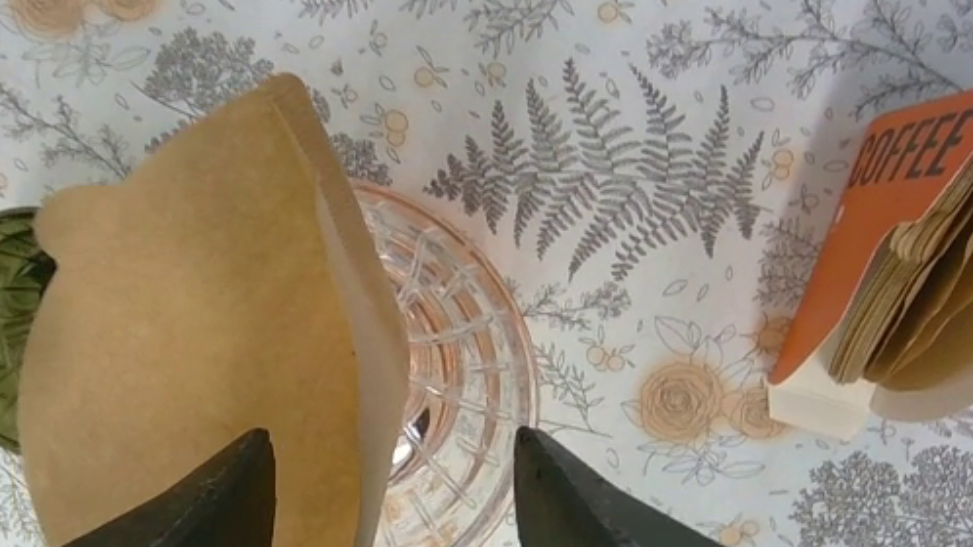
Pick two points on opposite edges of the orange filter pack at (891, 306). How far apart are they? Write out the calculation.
Actual span ≈ 13.8 cm
Opposite edges: (891, 112), (891, 419)
Span in the image = 419 − 112 = 307 px
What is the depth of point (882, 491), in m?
0.383
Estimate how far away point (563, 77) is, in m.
0.355
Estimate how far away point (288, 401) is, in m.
0.135
